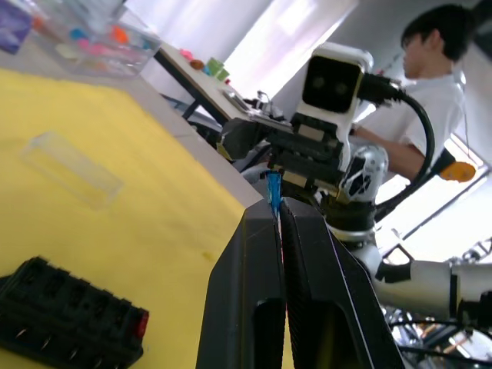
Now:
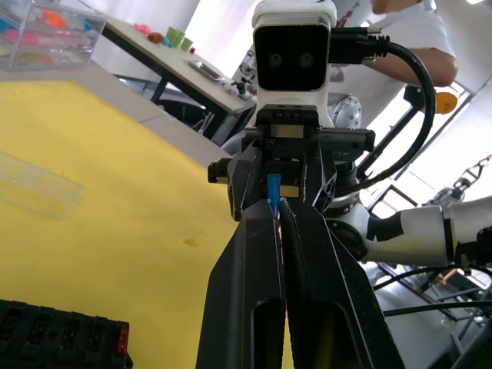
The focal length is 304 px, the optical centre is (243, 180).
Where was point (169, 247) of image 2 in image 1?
[186, 255]
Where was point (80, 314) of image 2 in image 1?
[109, 294]
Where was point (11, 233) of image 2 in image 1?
[58, 211]
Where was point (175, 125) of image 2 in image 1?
[204, 146]
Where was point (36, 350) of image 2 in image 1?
[72, 314]
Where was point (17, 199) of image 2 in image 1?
[66, 183]
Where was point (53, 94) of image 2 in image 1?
[105, 99]
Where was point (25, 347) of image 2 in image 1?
[64, 310]
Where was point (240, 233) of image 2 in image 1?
on the gripper
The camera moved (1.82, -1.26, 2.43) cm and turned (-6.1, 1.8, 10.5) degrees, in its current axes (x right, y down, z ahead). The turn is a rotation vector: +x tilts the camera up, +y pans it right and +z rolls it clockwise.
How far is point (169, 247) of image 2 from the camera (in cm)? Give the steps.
Match in image 1: (186, 255)
Lens distortion: small
Corrected for the turn = (186, 255) rotated by (6.1, -1.8, -10.5) degrees = (189, 232)
Shift in x = 189 - 169 = 20 px
Pixels from centre = 189 - 243 = -54 px
Depth = (focal length × move right - pixels from centre × move ahead) / shift = (304 × 1.82 - (-54) × 2.43) / 20 = (553.28 - (-131.22)) / 20 = 684.5 / 20 = 34.2 cm
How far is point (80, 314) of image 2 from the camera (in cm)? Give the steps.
Match in image 1: (109, 294)
Lens distortion: small
Corrected for the turn = (109, 294) rotated by (6.1, -1.8, -10.5) degrees = (122, 282)
Shift in x = 122 - 80 = 42 px
Pixels from centre = 122 - 243 = -121 px
Depth = (focal length × move right - pixels from centre × move ahead) / shift = (304 × 1.82 - (-121) × 2.43) / 42 = (553.28 - (-294.03)) / 42 = 847.31 / 42 = 20.2 cm
